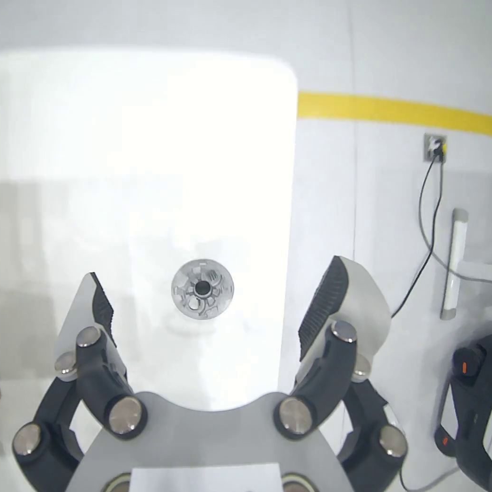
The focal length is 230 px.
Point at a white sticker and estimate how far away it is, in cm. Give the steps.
Pixel: (206, 483)
Endpoints: (130, 481), (281, 481)
Size in the image = 281 − 130 = 151 px
Actual size ≈ 3.1 cm
Depth = focal length × actual size ÷ size in the image = 230 × 3.1 ÷ 151 = 4.7 cm
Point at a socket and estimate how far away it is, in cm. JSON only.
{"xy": [431, 145], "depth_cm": 85.3}
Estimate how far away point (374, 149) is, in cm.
82.3
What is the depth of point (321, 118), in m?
0.808
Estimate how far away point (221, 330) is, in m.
0.274
